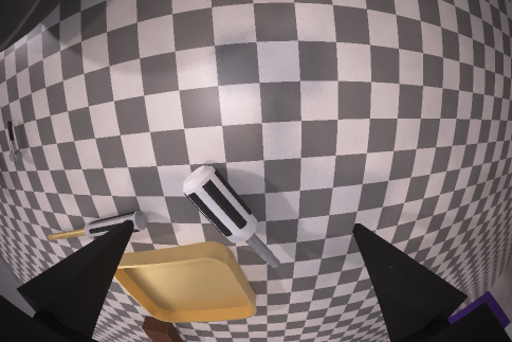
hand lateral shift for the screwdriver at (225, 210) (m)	left by 0.009
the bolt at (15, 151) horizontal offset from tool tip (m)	left by 0.190
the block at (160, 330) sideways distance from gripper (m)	left by 0.087
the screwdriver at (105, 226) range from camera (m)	0.125
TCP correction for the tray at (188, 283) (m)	left by 0.043; down by 0.082
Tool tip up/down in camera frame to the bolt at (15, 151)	up
